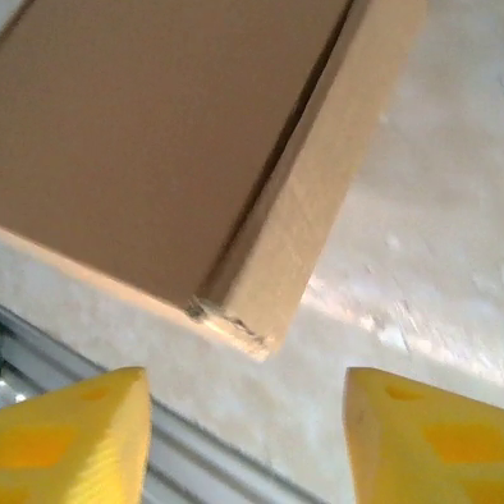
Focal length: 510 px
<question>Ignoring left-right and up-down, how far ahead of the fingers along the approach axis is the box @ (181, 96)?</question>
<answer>approx. 3.3 in</answer>
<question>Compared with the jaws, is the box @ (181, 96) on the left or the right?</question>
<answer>left</answer>
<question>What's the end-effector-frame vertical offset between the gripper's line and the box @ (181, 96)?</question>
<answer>up by 1.4 in</answer>
